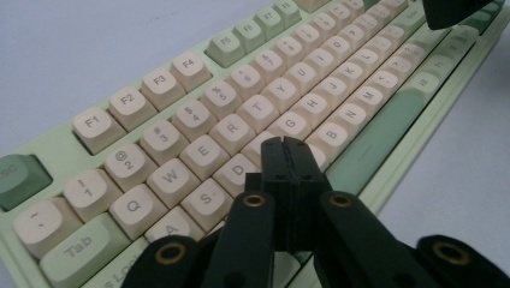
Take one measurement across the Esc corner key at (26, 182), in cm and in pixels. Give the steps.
Physical size ≈ 1.9 cm
Edge pixels: (26, 155), (26, 199)
Apparent size = 199 - 155 = 44 px
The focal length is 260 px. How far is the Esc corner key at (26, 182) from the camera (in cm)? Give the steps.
Distance from the camera = focal length * physical size / apparent size = 260 * 1.9 / 44 = 11.2 cm
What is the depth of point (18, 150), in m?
0.12
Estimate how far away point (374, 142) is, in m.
0.13
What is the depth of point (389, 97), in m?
0.15
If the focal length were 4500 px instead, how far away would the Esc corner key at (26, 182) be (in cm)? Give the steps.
Distance from the camera = focal length * physical size / apparent size = 4500 * 1.9 / 44 = 194.3 cm
